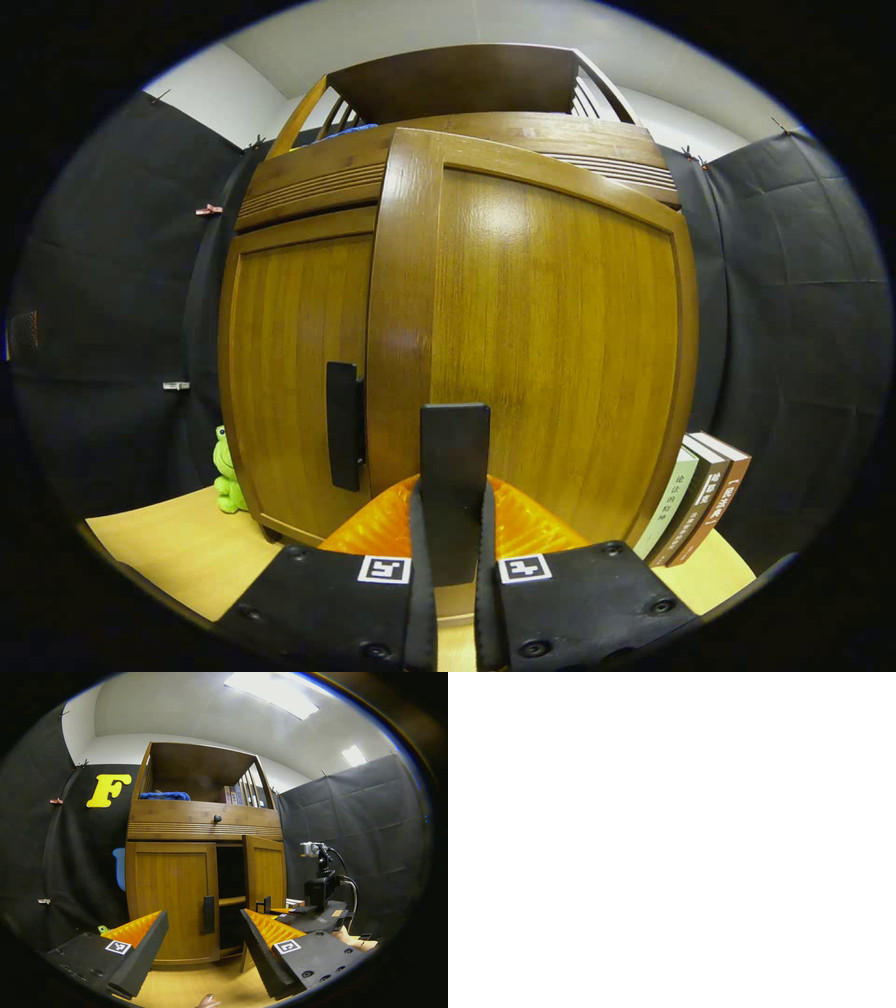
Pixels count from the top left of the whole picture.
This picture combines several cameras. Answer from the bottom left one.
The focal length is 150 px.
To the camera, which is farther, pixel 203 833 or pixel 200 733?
pixel 200 733

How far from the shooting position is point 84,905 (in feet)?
1.671

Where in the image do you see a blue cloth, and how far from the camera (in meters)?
(164, 796), 0.504 meters

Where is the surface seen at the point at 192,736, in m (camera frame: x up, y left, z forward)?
(1.707, 0.381, 1.656)

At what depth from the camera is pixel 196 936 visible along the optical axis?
0.386m

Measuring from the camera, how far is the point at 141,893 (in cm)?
35.8

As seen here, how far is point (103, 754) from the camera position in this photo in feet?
2.789

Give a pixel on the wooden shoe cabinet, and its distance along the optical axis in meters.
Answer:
(203, 826), 0.473 meters

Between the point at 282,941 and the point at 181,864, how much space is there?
383 mm

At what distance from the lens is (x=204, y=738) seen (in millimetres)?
1763

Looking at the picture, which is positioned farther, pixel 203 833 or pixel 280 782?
pixel 280 782

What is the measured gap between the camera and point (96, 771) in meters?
0.719

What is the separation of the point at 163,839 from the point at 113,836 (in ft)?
1.858

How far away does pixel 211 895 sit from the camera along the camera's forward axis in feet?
1.411

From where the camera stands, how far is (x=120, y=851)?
72.5 cm

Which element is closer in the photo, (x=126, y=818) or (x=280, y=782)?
(x=126, y=818)

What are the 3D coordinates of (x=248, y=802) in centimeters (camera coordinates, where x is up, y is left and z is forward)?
(25.6, -15.3, 87.2)

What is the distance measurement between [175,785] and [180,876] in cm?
74.6

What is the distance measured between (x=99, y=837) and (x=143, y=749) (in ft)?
3.724
